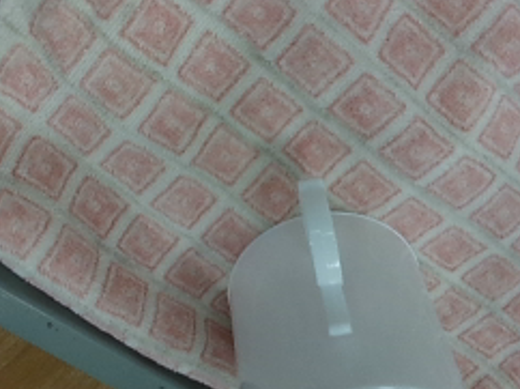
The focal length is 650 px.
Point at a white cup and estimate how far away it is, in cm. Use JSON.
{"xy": [336, 325], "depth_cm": 17.7}
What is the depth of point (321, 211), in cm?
18.8
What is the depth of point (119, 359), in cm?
22.8
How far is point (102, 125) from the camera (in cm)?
21.1
